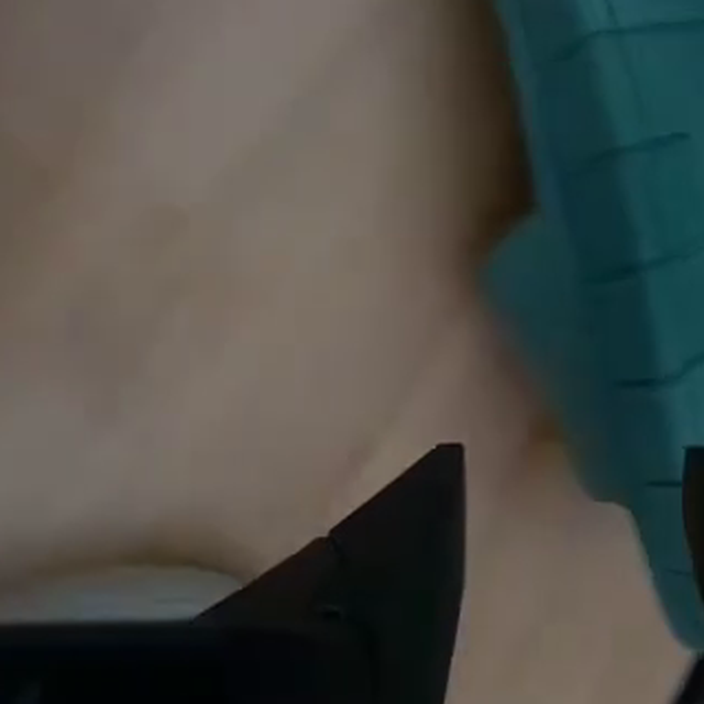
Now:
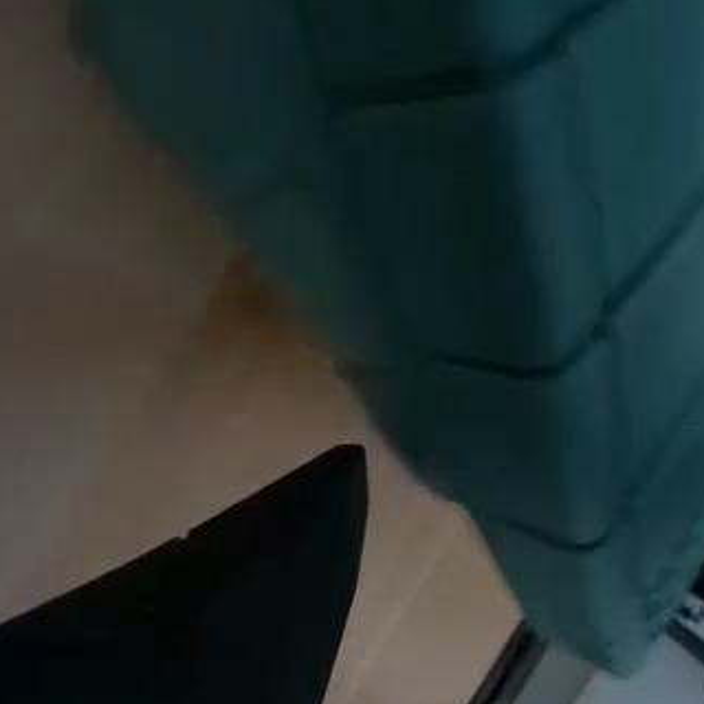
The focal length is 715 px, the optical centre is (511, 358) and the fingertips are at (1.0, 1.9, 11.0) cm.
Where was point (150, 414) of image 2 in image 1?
[498, 504]
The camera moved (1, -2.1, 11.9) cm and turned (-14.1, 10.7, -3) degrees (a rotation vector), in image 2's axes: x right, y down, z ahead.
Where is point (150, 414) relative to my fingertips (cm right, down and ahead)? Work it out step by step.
Match in image 1: (498, 504)
Lens distortion: small
Corrected for the turn = (498, 504) rotated by (14.1, -10.7, 3) degrees = (360, 322)
Disparity in x = 360 - 150 = 210 px
Pixels from centre = 360 - 511 = -151 px
Depth = (focal length · move right - pixels from centre · move ahead) / disparity = (715 · 1 - (-151) · 11.9) / 210 = (715 - (-1796.9)) / 210 = 2511.9 / 210 = 12.0 cm
Right of the camera = (x - centre x) · depth / focal length = (150 - 511) · 12.0 / 715 = -6.1 cm
Down from the camera = (y - centre y) · depth / focal length = (414 - 358) · 12.0 / 715 = 0.9 cm
From the fingertips = (right, down, depth) - fingertips = (-6.1, 0.9, 12.0) - (1.0, 1.9, 11.0) = (-7.1, -1.0, 1.0) cm
Would closing now pinch that exact spot? no
